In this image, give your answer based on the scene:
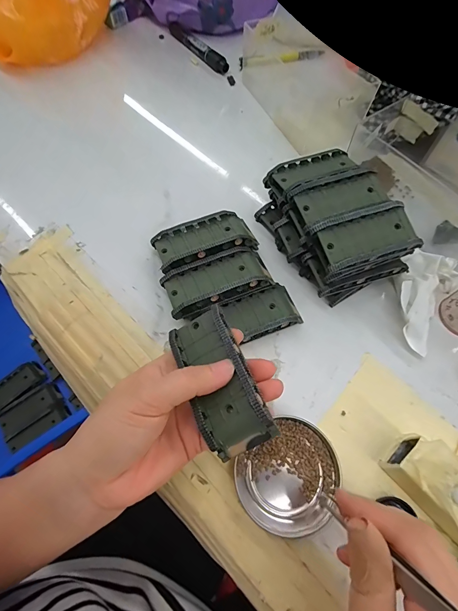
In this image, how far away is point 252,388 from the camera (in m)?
0.20

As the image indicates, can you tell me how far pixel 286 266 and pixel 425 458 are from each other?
0.20m

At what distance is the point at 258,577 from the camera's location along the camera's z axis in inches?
8.64

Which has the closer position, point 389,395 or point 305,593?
point 305,593

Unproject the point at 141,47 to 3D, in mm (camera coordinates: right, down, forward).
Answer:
(-143, -418, 518)

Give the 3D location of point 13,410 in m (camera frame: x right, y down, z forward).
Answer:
(-0.356, 0.172, 0.526)

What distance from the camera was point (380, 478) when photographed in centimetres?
24.8

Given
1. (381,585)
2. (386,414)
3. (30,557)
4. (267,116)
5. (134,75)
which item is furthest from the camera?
(134,75)

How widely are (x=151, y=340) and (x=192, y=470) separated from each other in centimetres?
11.4

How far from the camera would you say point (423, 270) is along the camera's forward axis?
318mm

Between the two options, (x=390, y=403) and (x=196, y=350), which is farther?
(x=390, y=403)

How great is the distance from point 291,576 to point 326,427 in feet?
0.34

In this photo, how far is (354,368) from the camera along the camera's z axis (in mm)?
286

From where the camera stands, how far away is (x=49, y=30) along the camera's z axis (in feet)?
1.43

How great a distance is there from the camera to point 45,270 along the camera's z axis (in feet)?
1.05

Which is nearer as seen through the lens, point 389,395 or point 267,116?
point 389,395

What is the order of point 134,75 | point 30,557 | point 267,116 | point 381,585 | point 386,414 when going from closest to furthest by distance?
point 381,585 → point 30,557 → point 386,414 → point 267,116 → point 134,75

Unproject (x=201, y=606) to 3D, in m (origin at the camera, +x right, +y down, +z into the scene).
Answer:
(-0.026, 0.286, 0.303)

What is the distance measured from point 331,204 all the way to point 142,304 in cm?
20.0

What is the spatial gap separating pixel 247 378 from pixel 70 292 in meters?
0.20

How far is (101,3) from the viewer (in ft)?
1.54

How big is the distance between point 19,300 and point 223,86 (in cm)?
41.0

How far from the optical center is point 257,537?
0.23 m
